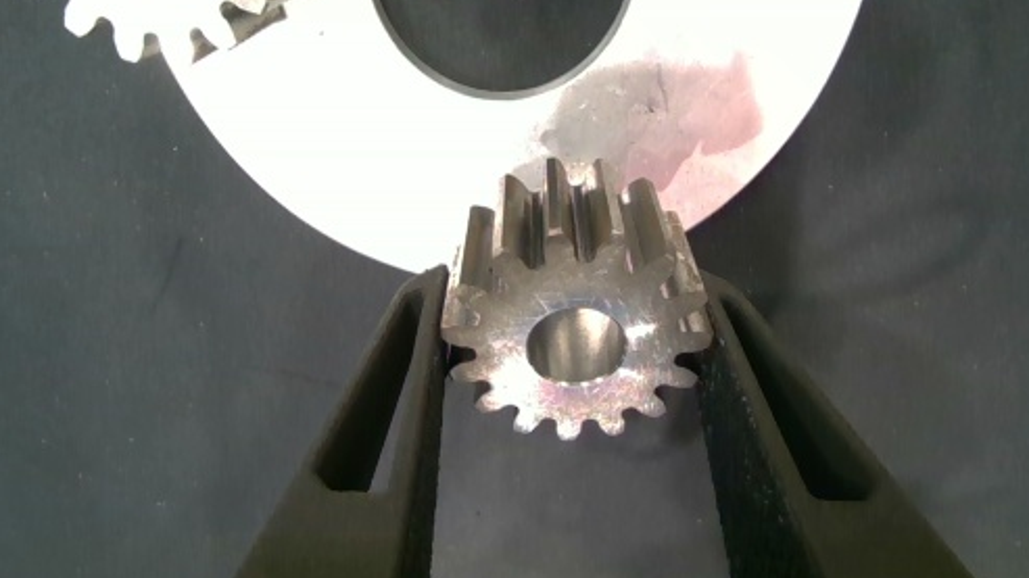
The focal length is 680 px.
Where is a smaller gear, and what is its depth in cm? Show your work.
Location: (570, 351)
Edges: (447, 298), (706, 298)
Size in pixels = 706 - 447 = 259 px
Physical size ≈ 3.9 cm
Distance = focal length * physical size / size in pixels = 680 * 3.9 / 259 = 10.2 cm
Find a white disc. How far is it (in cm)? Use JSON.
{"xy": [322, 147], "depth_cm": 14.8}
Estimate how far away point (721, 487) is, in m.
0.102
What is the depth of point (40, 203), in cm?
16.0
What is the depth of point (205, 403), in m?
0.193
